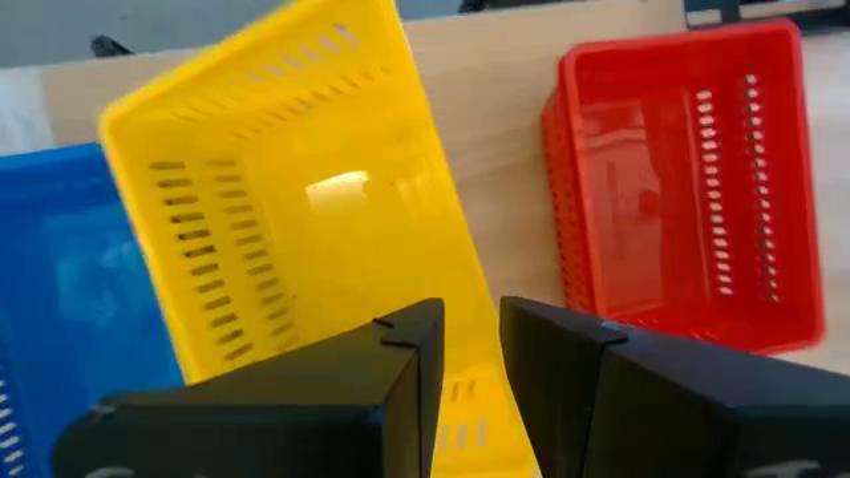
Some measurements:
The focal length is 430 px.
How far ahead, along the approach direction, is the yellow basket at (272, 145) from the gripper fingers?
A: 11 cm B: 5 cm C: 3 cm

A

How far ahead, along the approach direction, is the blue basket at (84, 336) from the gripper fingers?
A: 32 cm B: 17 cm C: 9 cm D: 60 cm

C

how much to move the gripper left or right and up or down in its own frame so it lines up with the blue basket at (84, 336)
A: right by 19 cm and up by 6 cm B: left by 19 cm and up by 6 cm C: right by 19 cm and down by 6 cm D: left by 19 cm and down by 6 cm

D

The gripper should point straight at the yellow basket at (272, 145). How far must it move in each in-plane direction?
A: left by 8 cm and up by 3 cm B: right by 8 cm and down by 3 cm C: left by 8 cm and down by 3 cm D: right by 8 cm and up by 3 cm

A

